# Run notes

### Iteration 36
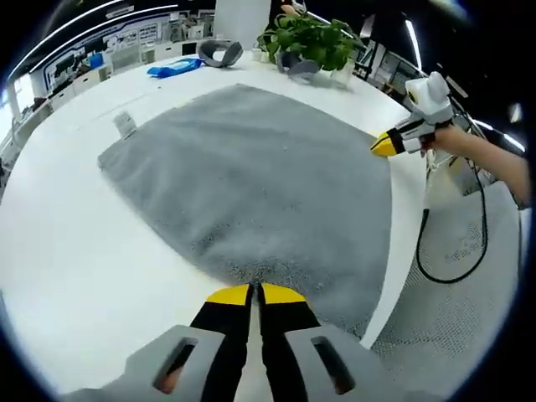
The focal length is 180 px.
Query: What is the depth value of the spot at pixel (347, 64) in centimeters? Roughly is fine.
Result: 49 centimetres
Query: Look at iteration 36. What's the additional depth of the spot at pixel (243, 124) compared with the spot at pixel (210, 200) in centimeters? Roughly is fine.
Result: 8 centimetres
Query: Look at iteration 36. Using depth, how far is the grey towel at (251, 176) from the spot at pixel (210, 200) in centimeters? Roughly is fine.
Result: 5 centimetres

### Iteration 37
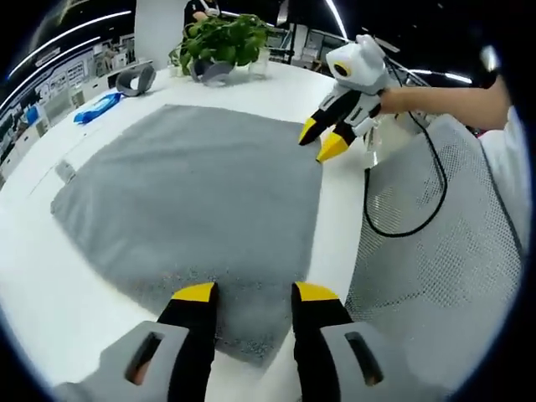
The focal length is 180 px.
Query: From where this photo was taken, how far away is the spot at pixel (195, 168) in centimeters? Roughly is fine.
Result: 20 centimetres
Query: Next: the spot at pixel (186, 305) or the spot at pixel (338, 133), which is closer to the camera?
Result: the spot at pixel (186, 305)
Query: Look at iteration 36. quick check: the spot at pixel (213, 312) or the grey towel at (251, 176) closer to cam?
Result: the spot at pixel (213, 312)
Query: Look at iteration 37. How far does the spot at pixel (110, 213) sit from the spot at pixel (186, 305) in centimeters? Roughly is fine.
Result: 16 centimetres
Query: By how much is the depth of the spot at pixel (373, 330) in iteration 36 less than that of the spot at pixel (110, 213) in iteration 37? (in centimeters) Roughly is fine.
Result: 4 centimetres
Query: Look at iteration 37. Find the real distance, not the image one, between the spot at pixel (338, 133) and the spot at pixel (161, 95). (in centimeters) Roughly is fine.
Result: 50 centimetres
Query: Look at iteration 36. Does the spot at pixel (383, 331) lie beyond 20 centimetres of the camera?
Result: nope
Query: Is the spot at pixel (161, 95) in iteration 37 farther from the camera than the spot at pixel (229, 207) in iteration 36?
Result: yep
